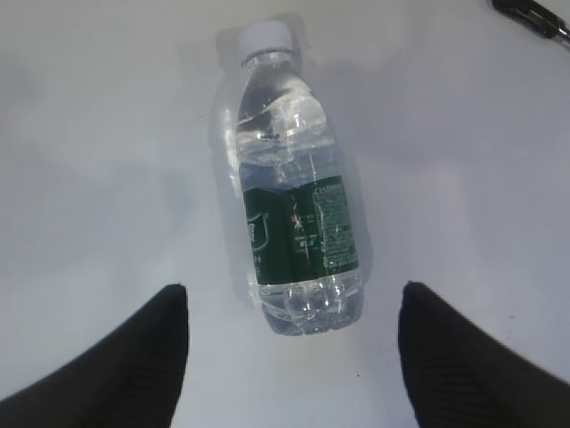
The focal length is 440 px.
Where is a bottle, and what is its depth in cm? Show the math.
Pixel: (305, 259)
Edge pixels: (266, 21), (317, 332)
Span in the image = sqrt((317 - 266)^2 + (332 - 21)^2) = 315 px
True span: about 17.6 cm
Depth = focal length * true span / span in the image = 440 * 17.6 / 315 = 24.6 cm
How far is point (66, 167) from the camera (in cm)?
28.9
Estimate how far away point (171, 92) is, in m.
0.292
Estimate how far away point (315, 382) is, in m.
0.286
